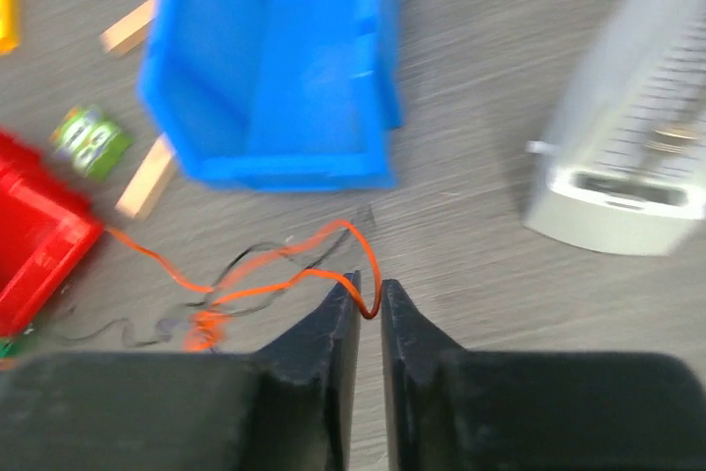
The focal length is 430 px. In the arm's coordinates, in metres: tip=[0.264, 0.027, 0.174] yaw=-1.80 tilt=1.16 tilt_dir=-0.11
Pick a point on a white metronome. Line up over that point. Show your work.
White metronome: pixel (673, 108)
Where the gripper would land: (431, 319)
Gap right in the picture ≈ 0.118 m
Gap up in the picture ≈ 0.073 m
Picture right, in the arm's axes = (cos(yaw), sin(yaw)) = (cos(-1.80), sin(-1.80)) = (-0.227, -0.974)
Picture up, in the arm's axes = (-sin(yaw), cos(yaw)) = (0.974, -0.227)
Move = gap right * picture right + gap up * picture up = 0.118 * (-0.227, -0.974) + 0.073 * (0.974, -0.227) = (0.044, -0.132) m
Goal = tip + move = (0.264, 0.027) + (0.044, -0.132) = (0.308, -0.105) m
Distance to move = sqrt(0.044^2 + (-0.132)^2) = 0.139 m
Lined up already (within 0.02 m)? 0.139 >= 0.02, so no
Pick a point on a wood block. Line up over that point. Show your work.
Wood block: pixel (156, 171)
Where the gripper would land: (431, 319)
Gap right in the picture ≈ -0.235 m
Gap up in the picture ≈ 0.129 m
Picture right, in the arm's axes = (cos(yaw), sin(yaw)) = (cos(-1.80), sin(-1.80)) = (-0.227, -0.974)
Picture up, in the arm's axes = (-sin(yaw), cos(yaw)) = (0.974, -0.227)
Move = gap right * picture right + gap up * picture up = -0.235 * (-0.227, -0.974) + 0.129 * (0.974, -0.227) = (0.179, 0.200) m
Goal = tip + move = (0.264, 0.027) + (0.179, 0.200) = (0.443, 0.227) m
Distance to move = sqrt(0.179^2 + 0.200^2) = 0.268 m
Lined up already (within 0.02 m)? 0.268 >= 0.02, so no
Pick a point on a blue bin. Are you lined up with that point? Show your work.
Blue bin: pixel (269, 83)
Where the gripper would land: (431, 319)
Gap right in the picture ≈ -0.139 m
Gap up in the picture ≈ 0.208 m
Picture right, in the arm's axes = (cos(yaw), sin(yaw)) = (cos(-1.80), sin(-1.80)) = (-0.227, -0.974)
Picture up, in the arm's axes = (-sin(yaw), cos(yaw)) = (0.974, -0.227)
Move = gap right * picture right + gap up * picture up = -0.139 * (-0.227, -0.974) + 0.208 * (0.974, -0.227) = (0.234, 0.088) m
Goal = tip + move = (0.264, 0.027) + (0.234, 0.088) = (0.498, 0.115) m
Distance to move = sqrt(0.234^2 + 0.088^2) = 0.250 m
Lined up (within 0.02 m)? 0.250 >= 0.02, so no
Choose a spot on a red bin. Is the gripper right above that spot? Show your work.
Red bin: pixel (29, 228)
Where the gripper would land: (431, 319)
Gap right in the picture ≈ -0.387 m
Gap up in the picture ≈ 0.091 m
Picture right, in the arm's axes = (cos(yaw), sin(yaw)) = (cos(-1.80), sin(-1.80)) = (-0.227, -0.974)
Picture up, in the arm's axes = (-sin(yaw), cos(yaw)) = (0.974, -0.227)
Move = gap right * picture right + gap up * picture up = -0.387 * (-0.227, -0.974) + 0.091 * (0.974, -0.227) = (0.176, 0.356) m
Goal = tip + move = (0.264, 0.027) + (0.176, 0.356) = (0.440, 0.383) m
Distance to move = sqrt(0.176^2 + 0.356^2) = 0.397 m
Lined up (within 0.02 m)? 0.397 >= 0.02, so no
